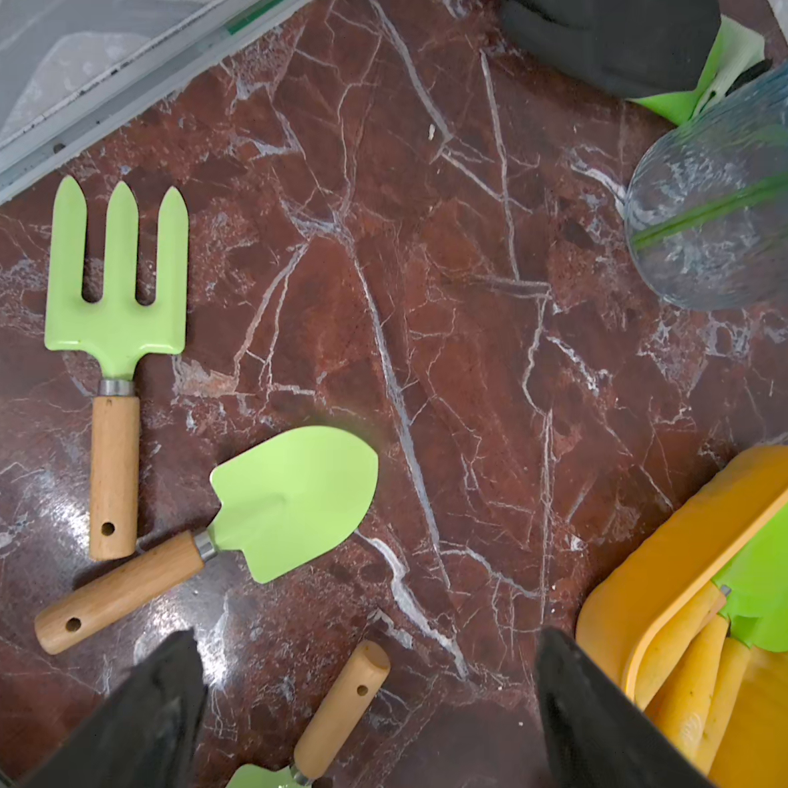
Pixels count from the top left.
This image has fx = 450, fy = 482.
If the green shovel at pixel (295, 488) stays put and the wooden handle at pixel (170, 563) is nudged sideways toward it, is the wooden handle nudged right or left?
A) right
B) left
A)
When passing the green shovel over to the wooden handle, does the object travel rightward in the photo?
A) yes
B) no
B)
